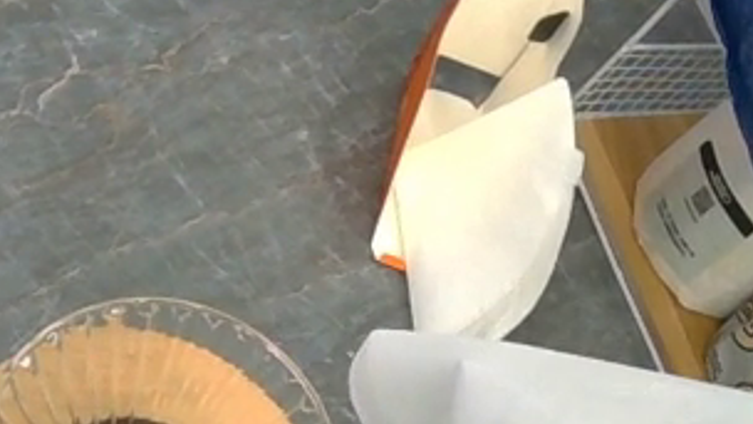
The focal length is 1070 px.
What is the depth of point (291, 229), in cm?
57.0
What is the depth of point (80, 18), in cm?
55.8
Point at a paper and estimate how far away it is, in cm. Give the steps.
Pixel: (486, 187)
Edge pixels: (474, 123), (513, 325)
Size in the image = sqrt((513 - 474)^2 + (325 - 123)^2) = 206 px
Actual size ≈ 11.2 cm
Depth = focal length * actual size / size in the image = 1070 * 11.2 / 206 = 58.2 cm
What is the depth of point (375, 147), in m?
0.618
